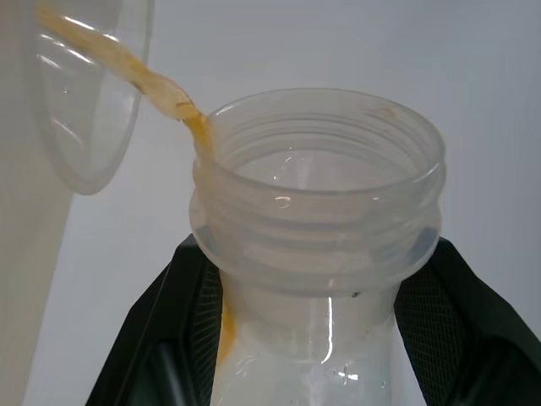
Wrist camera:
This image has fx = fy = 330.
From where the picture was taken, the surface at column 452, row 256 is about 7.4 cm away.
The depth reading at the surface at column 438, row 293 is 6.8 cm.
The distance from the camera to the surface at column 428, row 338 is 7.1 cm.
